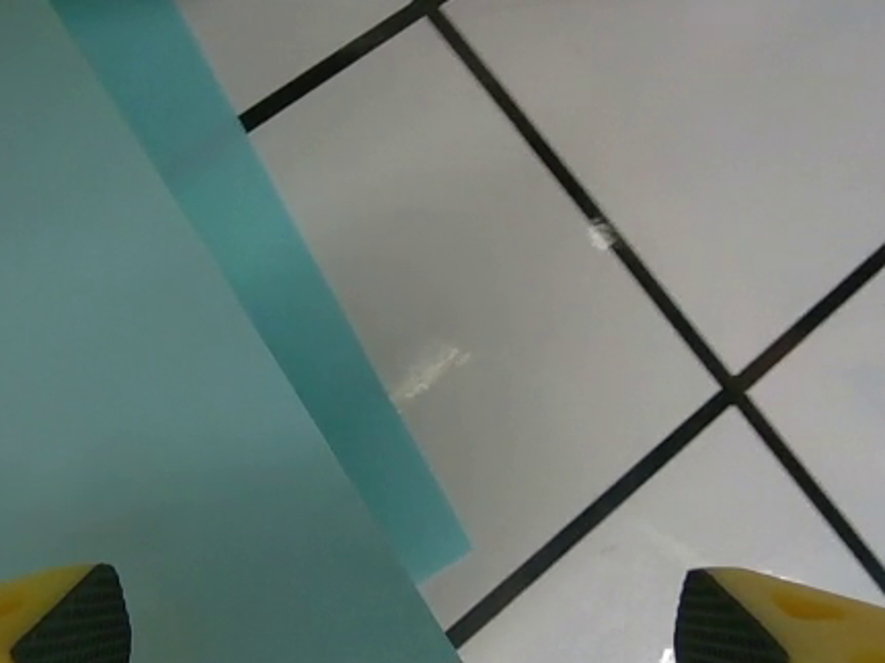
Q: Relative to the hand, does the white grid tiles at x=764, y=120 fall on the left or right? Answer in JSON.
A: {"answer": "right"}
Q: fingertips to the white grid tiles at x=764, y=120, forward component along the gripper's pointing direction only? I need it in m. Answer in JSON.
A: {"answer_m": 0.105}
